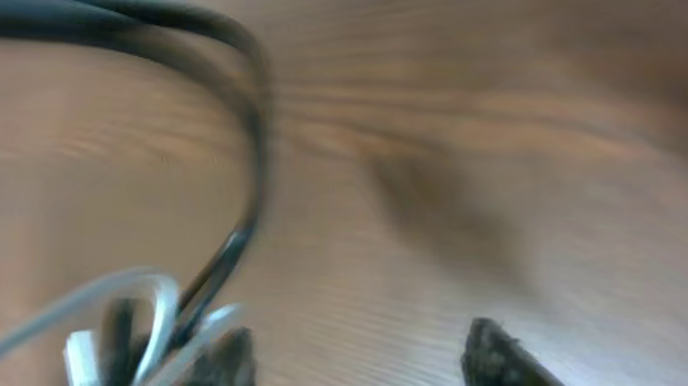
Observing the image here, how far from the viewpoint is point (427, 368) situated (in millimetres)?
248

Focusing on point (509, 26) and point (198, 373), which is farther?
point (509, 26)

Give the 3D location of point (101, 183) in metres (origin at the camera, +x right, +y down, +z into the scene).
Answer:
(-0.232, -0.009, 0.470)

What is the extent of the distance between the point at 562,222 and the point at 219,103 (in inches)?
10.41

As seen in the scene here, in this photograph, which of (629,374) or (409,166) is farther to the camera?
(409,166)

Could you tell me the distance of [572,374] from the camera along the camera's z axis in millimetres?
208

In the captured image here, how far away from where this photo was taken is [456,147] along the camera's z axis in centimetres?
25.5

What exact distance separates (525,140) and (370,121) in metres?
0.093

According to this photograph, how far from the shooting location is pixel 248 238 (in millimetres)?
340

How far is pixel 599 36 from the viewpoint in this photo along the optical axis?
0.220 meters

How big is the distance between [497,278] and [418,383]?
69 millimetres

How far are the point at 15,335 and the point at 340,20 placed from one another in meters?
0.501

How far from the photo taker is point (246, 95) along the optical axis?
1.185 feet

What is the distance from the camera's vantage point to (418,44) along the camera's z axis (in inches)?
10.93

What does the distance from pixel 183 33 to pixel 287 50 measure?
13.3 cm

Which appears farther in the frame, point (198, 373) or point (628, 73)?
point (628, 73)

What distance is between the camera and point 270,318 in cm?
31.7

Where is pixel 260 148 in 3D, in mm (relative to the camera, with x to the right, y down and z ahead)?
(-59, -31, 345)

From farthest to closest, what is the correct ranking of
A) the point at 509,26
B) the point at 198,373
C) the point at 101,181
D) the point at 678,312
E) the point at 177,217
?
the point at 101,181, the point at 177,217, the point at 509,26, the point at 678,312, the point at 198,373

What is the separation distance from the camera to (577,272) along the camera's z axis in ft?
0.697

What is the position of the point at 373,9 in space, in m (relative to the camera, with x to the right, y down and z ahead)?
(0.018, -0.112, 0.301)

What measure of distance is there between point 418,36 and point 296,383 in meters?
0.218

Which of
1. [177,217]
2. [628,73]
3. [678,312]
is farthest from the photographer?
[177,217]
